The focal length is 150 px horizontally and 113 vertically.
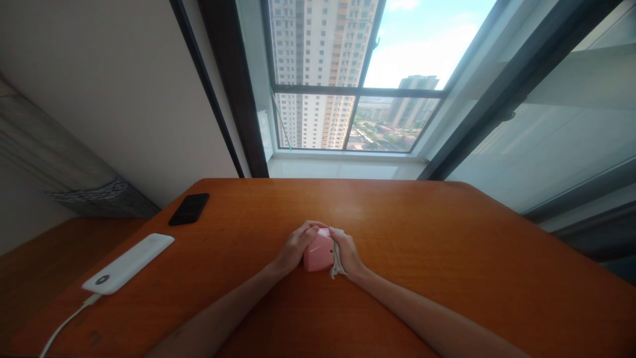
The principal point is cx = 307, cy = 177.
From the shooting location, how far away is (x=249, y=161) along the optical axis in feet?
2.438

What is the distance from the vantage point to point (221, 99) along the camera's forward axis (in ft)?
1.654

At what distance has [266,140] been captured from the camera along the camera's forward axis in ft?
6.566

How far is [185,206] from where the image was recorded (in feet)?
1.775

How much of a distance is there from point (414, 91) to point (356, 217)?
249.9 cm

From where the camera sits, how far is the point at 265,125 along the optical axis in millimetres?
1879

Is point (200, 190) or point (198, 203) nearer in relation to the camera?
point (198, 203)

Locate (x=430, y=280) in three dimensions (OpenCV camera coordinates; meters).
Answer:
(0.266, 0.297, 0.332)

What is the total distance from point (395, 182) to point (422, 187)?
4.08 inches

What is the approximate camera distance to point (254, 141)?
674 millimetres

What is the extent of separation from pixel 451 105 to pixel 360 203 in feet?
7.256

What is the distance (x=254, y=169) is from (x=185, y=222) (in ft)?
1.293

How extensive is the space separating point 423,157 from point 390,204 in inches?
92.91

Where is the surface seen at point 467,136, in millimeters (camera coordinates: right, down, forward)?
(697, -232, 670)

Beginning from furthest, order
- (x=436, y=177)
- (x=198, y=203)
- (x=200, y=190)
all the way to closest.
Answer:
(x=436, y=177) > (x=200, y=190) > (x=198, y=203)

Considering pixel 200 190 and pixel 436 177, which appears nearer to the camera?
pixel 200 190

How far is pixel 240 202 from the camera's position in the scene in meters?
0.552

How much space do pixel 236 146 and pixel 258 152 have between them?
10.8cm

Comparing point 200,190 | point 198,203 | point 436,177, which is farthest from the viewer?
point 436,177

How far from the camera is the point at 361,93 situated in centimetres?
181.6

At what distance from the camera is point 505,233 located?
1.496 ft

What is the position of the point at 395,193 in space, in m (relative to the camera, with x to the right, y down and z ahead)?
(0.343, 0.088, 0.601)
